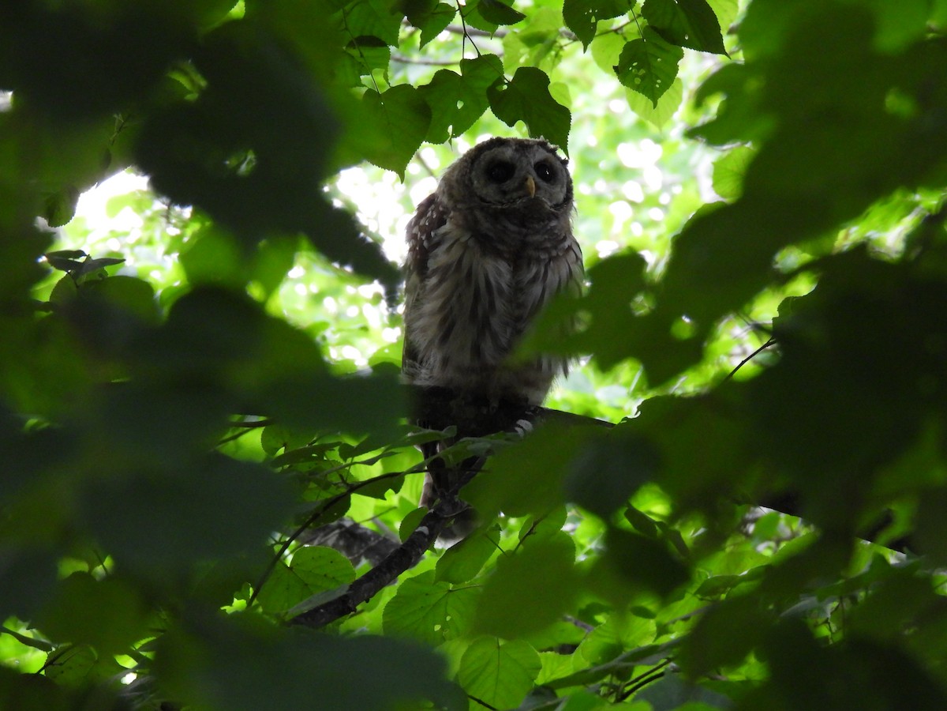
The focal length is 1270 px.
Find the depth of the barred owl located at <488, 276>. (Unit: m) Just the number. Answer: 1.384
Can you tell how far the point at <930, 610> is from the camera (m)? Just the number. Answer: 0.634
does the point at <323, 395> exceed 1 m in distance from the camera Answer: no
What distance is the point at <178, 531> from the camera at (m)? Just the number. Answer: 0.577
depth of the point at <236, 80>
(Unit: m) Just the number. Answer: 0.604
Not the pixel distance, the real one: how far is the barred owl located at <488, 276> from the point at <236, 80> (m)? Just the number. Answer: 0.792
